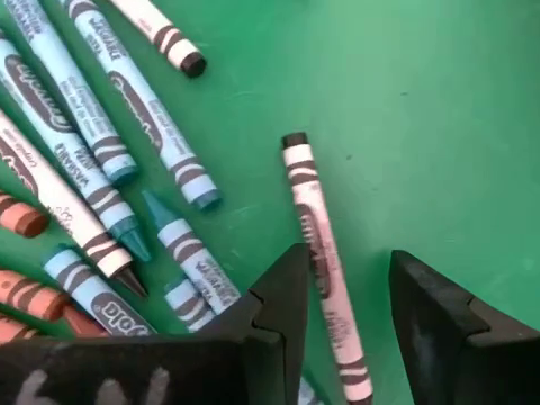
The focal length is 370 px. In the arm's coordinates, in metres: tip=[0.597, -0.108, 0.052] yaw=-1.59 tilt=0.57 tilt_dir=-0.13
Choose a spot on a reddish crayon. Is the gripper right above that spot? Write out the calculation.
Reddish crayon: at (320, 264)
Where the gripper would land: (347, 266)
Offset right in the image ≈ -0.009 m
Offset up in the image ≈ 0.001 m
Image right, in the arm's axes = (cos(yaw), sin(yaw)) = (cos(-1.59), sin(-1.59)) = (-0.019, -1.000)
Image up, in the arm's axes = (-sin(yaw), cos(yaw)) = (1.000, -0.019)
Move = offset right × image right + offset up × image up = -0.009 × (-0.019, -1.000) + 0.001 × (1.000, -0.019) = (0.001, 0.009) m
Goal = tip + move = (0.597, -0.108) + (0.001, 0.009) = (0.598, -0.099) m
Distance to move = √(0.001² + 0.009²) = 0.009 m
Lined up (within 0.02 m)? 0.009 < 0.02, so yes
